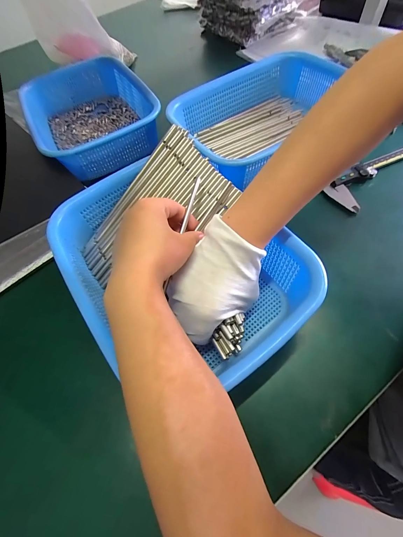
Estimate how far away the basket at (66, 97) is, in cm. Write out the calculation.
Edge pixels: (34, 144), (157, 97)
Real span ≈ 24.3 cm
Apparent span = √((157 − 34)² + (144 − 97)²) = 132 px
Focal length ≈ 250 px
Depth = focal length × real span / apparent span = 250 × 24.3 / 132 = 46.0 cm
